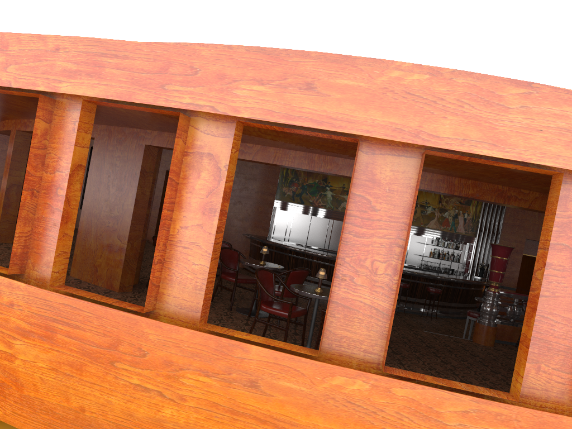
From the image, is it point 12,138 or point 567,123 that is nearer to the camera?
point 567,123

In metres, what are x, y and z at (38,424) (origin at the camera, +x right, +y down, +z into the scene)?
(-1.83, 1.50, 3.65)

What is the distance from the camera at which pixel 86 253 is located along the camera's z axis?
711 cm

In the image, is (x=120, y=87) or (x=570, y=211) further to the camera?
(x=120, y=87)

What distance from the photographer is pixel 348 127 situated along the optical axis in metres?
3.15

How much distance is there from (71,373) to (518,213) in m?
14.2

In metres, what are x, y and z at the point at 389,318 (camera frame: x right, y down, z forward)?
(0.69, 0.65, 3.31)

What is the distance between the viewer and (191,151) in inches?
142

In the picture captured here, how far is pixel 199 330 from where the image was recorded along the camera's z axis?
11.7ft

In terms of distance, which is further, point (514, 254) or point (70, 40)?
point (514, 254)

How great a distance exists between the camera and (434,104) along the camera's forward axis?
10.1 ft

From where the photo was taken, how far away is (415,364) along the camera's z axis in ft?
19.4

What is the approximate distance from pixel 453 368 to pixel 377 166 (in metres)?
3.78

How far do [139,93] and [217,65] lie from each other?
2.03 ft

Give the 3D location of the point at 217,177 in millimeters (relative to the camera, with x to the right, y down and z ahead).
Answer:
(-496, -316, 3561)

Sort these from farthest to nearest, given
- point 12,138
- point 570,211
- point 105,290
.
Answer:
point 12,138 → point 105,290 → point 570,211

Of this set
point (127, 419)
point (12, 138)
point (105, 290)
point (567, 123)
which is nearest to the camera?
point (567, 123)

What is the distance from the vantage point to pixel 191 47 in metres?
3.40

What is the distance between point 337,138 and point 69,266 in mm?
6159

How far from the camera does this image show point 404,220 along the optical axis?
3.30 metres

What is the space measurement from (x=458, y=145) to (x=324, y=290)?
2.87 metres

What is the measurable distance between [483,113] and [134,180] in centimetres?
496

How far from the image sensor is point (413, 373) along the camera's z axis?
10.6 ft
